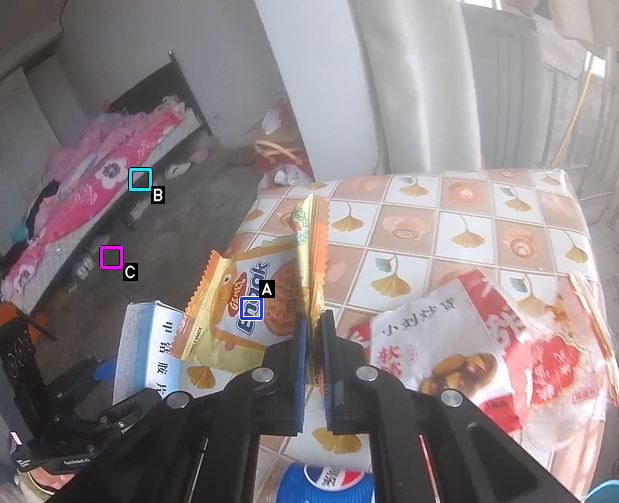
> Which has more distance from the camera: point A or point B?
Point B.
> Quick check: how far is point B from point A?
1.966m.
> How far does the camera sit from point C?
1.564m.
